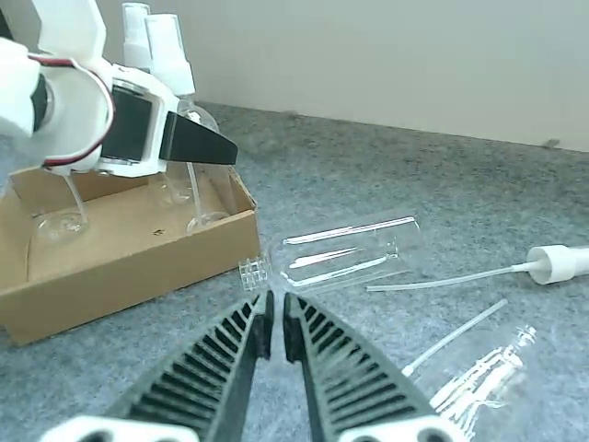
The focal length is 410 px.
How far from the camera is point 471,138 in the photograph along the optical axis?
1.335 ft

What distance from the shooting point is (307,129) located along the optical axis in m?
0.448

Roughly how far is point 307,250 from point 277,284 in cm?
3.7

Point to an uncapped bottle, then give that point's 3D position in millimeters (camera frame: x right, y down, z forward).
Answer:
(350,250), at (32, 21, 290)

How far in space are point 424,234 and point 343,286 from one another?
0.259ft

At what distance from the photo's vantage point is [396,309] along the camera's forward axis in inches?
9.70

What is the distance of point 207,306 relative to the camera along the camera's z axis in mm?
257

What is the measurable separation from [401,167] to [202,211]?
17.9cm

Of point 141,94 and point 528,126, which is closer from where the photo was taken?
point 141,94

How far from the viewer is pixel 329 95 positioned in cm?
45.3

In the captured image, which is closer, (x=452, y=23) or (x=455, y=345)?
(x=455, y=345)

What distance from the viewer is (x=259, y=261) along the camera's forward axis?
277 mm

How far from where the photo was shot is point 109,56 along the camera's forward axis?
54.7cm

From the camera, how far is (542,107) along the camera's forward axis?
374mm

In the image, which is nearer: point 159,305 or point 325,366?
point 325,366

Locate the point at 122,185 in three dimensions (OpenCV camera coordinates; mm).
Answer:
(-158, -31, 361)

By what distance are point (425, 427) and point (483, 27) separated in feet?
1.223

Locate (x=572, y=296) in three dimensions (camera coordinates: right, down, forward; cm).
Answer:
(15.9, 4.5, 24.7)
